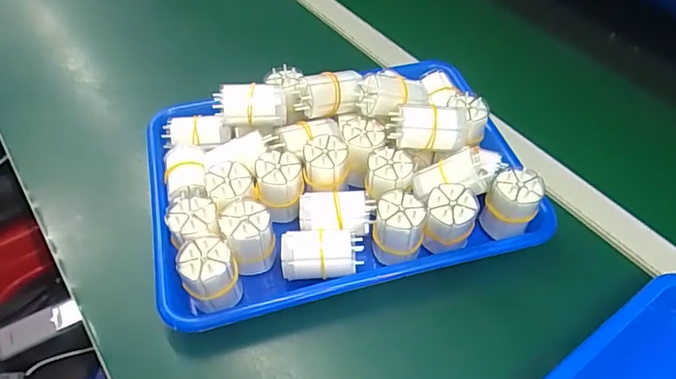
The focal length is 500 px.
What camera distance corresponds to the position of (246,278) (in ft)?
1.365

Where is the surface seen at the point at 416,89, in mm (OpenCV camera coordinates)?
(72, -93, 465)

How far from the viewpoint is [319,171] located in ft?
1.392

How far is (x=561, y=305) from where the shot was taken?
0.411 m

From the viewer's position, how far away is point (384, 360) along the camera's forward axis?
38.4cm

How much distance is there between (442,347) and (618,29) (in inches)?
24.78

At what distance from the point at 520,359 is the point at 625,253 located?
14.6cm

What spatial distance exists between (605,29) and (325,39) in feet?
1.463

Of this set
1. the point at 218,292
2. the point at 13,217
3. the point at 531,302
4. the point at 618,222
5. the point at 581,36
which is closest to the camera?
the point at 218,292

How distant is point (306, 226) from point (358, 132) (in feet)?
0.324

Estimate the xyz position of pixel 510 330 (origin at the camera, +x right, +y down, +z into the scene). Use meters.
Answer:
(0.136, 0.112, 0.398)

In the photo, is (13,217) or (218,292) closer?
(218,292)

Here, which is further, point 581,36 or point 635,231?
point 581,36

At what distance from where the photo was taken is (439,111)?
16.97 inches

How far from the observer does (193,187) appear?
0.424m

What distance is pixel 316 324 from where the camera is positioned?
395mm

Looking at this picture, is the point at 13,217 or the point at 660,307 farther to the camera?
the point at 13,217

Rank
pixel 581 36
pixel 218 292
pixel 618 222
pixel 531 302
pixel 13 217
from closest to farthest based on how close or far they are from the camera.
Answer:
pixel 218 292
pixel 531 302
pixel 618 222
pixel 13 217
pixel 581 36

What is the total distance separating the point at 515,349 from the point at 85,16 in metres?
0.974

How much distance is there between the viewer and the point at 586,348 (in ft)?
1.167

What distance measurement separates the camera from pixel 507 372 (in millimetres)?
376

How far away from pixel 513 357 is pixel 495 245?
0.086 m

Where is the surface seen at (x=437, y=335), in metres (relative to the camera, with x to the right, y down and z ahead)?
(0.078, 0.115, 0.397)
